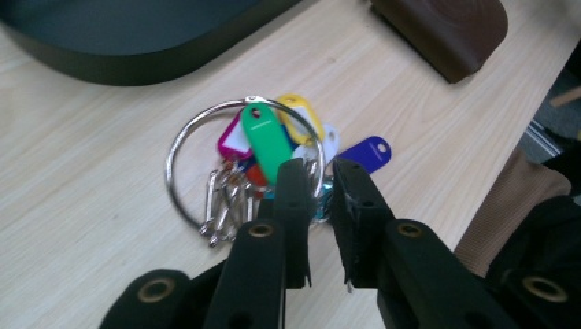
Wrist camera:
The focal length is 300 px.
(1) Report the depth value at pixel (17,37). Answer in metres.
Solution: Roughly 0.153 metres
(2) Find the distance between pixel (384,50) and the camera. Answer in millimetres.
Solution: Roughly 236 millimetres
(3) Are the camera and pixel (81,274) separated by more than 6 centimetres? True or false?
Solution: True
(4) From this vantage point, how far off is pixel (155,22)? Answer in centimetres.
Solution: Roughly 19.5 centimetres
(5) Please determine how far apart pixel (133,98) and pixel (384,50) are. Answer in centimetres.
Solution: Roughly 18.6 centimetres
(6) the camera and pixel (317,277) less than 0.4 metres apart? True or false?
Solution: True
